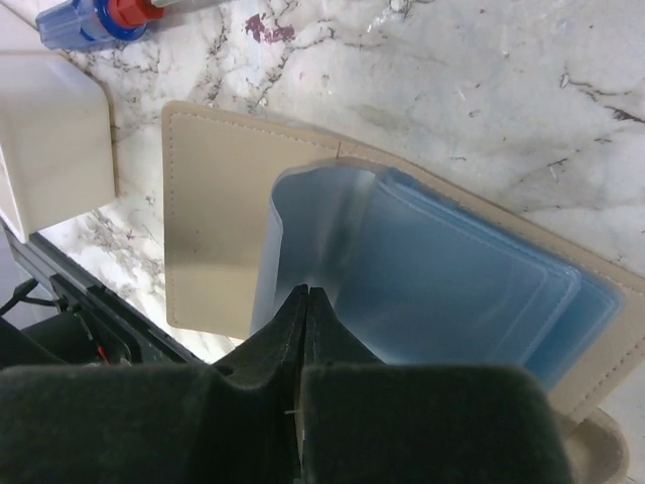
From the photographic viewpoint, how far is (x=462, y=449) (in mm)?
29

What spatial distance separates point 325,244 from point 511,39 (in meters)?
0.082

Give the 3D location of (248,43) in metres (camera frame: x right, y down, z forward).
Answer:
(-0.030, -0.078, 0.151)

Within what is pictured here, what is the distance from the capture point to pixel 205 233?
0.548ft

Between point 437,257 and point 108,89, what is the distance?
0.224 m

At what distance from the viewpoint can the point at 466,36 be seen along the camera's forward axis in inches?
4.01

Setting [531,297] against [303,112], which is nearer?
[531,297]

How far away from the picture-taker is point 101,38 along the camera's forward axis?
7.43 inches

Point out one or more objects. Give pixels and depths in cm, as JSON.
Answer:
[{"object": "card holder", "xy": [207, 192], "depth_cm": 16.0}]

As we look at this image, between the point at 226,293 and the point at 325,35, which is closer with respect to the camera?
the point at 325,35

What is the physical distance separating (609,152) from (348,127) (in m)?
0.075

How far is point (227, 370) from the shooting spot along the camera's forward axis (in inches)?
2.90

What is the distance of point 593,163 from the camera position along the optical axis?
0.094m

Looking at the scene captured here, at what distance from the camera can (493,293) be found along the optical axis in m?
0.113

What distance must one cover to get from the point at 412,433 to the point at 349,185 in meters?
0.104

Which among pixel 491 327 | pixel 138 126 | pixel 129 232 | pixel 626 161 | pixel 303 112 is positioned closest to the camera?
pixel 626 161

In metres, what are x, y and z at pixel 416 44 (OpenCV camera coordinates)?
(0.026, -0.056, 0.111)

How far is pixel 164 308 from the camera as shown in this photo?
0.963ft
